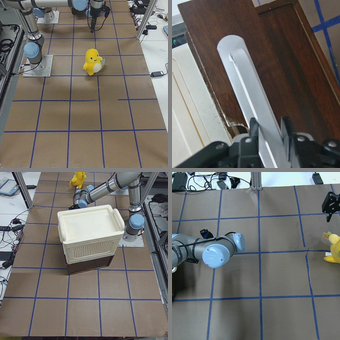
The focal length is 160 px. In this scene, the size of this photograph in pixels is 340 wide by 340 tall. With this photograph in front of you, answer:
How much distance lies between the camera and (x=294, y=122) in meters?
0.187

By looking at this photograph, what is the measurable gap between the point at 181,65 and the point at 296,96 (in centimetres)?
19.5

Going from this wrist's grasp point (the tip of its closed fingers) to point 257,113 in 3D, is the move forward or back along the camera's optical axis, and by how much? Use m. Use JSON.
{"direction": "back", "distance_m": 0.020}

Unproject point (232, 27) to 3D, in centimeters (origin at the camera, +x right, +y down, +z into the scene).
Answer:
(-2.5, -6.1, 17.5)

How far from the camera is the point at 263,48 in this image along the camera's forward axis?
18.1cm

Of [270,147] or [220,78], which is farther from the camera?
[220,78]

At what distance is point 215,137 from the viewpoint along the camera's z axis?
0.850ft

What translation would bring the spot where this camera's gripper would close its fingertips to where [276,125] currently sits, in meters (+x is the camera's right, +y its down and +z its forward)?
(0.003, -0.002, -0.018)

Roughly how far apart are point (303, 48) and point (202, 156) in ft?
0.809

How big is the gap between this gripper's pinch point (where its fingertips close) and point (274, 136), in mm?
20

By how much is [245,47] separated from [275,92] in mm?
59

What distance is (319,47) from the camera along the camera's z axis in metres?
0.289

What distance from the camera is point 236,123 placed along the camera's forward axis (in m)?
0.173

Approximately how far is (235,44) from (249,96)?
0.057m

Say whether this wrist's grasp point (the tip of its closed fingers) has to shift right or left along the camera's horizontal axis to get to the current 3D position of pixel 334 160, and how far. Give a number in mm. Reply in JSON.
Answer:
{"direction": "right", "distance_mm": 33}

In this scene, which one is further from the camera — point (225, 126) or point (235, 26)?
point (225, 126)

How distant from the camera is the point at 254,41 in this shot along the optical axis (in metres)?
0.179

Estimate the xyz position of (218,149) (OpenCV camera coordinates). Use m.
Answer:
(-0.023, 0.040, 0.100)

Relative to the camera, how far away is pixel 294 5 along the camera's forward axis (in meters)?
0.292

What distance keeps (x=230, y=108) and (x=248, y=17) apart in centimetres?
10.1

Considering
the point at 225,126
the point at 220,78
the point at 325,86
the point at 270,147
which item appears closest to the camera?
the point at 270,147

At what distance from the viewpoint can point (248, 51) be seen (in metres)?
0.167

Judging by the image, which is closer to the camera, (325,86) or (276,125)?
(276,125)

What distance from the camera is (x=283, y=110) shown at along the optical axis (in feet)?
0.602

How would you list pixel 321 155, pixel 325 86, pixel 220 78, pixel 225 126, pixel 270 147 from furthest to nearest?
pixel 325 86 → pixel 225 126 → pixel 220 78 → pixel 270 147 → pixel 321 155

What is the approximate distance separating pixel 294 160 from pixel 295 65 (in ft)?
0.665

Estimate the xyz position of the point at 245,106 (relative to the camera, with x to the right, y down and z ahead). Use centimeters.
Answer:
(-1.0, 2.1, 15.9)
